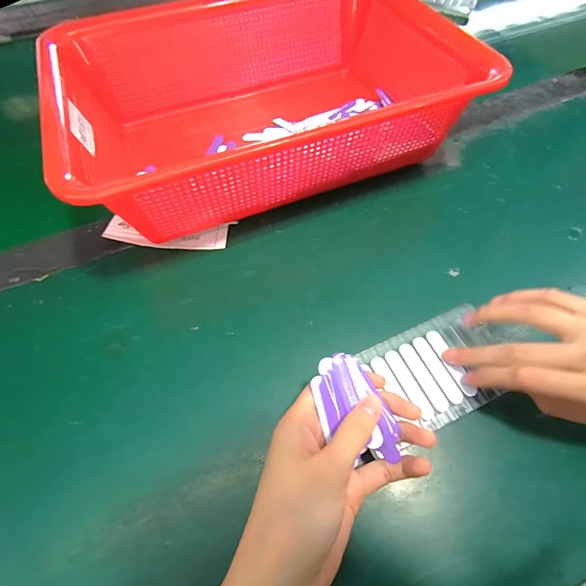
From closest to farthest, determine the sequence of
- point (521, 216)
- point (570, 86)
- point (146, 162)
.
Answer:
point (521, 216)
point (146, 162)
point (570, 86)

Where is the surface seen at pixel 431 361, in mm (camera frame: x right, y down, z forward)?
(100, 50, 245)

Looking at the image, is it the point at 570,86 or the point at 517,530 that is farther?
the point at 570,86

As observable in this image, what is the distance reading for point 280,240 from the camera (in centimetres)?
31.4

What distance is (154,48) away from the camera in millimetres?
399

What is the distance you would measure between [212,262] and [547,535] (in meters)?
0.301

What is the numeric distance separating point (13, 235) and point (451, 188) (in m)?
0.428

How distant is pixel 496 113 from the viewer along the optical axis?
0.411 metres

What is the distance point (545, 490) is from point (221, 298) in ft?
0.855

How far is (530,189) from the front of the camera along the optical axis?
0.350m

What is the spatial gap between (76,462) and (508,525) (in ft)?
0.905

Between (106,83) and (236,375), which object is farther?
(106,83)

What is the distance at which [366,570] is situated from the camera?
0.647 ft

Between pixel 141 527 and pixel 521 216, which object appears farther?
pixel 521 216

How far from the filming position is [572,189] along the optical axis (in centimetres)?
34.9

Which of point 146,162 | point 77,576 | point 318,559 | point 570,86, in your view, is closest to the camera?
point 318,559

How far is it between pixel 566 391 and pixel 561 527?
94 millimetres

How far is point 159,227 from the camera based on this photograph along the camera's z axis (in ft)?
0.932

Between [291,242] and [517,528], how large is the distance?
258mm

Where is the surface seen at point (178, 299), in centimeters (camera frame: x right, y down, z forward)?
(-9.3, 0.5, 28.4)

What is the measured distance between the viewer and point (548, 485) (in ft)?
0.700

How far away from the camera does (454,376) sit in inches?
9.44

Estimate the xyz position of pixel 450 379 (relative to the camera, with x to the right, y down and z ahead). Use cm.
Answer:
(11.2, 6.1, 23.9)
